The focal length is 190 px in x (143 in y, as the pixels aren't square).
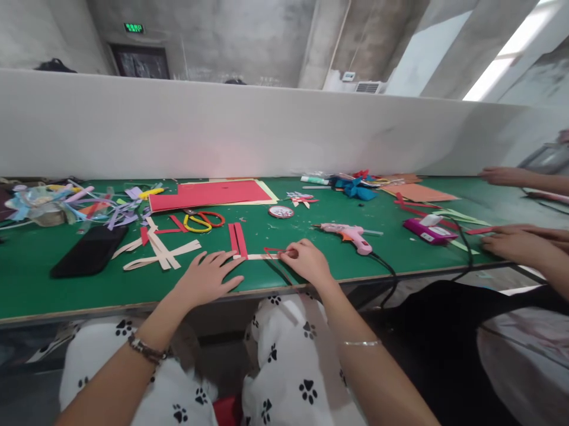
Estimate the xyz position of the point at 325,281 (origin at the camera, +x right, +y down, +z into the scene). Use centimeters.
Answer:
(6.3, 14.8, 32.8)

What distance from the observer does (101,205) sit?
442 millimetres

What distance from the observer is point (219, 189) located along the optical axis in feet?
2.15

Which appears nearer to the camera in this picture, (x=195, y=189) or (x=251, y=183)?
(x=195, y=189)

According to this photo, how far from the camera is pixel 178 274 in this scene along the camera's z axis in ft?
1.04

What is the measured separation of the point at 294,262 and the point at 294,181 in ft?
1.77

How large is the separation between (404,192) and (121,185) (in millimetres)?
1059

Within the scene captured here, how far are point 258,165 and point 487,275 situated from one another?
178.2 centimetres

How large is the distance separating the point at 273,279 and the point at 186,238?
0.22m

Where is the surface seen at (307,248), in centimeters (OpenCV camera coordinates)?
(4.1, 9.1, 38.1)

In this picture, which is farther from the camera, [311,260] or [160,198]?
[160,198]

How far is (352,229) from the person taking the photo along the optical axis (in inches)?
19.92

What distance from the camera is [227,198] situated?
59.3cm

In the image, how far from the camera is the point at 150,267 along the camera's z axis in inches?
12.27

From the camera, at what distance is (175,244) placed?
37.1 centimetres

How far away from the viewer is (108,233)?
1.191 feet

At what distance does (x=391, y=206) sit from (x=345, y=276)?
43.5cm

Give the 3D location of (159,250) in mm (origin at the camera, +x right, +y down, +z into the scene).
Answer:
(-259, 105, 347)

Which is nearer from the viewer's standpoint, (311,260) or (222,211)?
(311,260)

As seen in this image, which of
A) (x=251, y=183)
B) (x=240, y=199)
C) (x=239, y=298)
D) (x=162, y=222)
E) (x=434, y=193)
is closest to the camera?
(x=239, y=298)

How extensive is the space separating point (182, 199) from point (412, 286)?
1409 mm

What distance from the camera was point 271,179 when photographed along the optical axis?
0.81m

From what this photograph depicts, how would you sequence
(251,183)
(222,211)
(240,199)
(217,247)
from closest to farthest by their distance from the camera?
1. (217,247)
2. (222,211)
3. (240,199)
4. (251,183)
